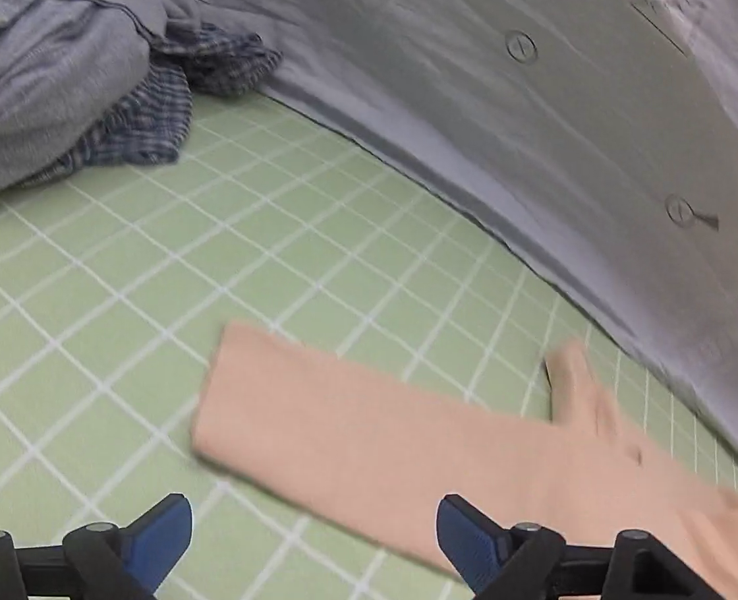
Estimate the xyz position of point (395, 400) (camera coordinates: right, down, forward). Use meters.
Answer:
(0.015, 0.056, 0.273)

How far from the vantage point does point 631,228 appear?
0.404 metres

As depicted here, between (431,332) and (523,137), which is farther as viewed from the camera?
(523,137)

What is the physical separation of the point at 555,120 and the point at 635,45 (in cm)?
10.9

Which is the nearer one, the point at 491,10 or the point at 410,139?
the point at 491,10

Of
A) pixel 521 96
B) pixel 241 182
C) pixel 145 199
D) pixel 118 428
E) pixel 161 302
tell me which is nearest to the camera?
pixel 118 428

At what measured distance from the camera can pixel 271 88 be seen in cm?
49.3

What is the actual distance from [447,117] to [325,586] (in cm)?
40.9

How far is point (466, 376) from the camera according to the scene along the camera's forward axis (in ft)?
1.013

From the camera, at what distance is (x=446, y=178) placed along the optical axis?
45.4cm

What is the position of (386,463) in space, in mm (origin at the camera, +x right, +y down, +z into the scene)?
(10, 83, 243)

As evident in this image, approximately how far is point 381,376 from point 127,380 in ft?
0.460

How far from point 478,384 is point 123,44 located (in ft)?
1.090

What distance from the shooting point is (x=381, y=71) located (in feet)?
1.498

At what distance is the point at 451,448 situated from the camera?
0.266m

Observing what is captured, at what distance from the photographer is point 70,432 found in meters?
0.188

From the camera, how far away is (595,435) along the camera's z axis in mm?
311

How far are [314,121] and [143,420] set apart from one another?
367mm

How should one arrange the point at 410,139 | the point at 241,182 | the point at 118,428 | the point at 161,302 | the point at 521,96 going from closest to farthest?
the point at 118,428
the point at 161,302
the point at 241,182
the point at 521,96
the point at 410,139

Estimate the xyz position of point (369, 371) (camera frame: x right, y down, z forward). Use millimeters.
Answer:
(1, 41, 280)

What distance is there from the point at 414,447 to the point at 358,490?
0.146ft

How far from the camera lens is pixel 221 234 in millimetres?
315

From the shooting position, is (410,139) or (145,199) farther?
(410,139)
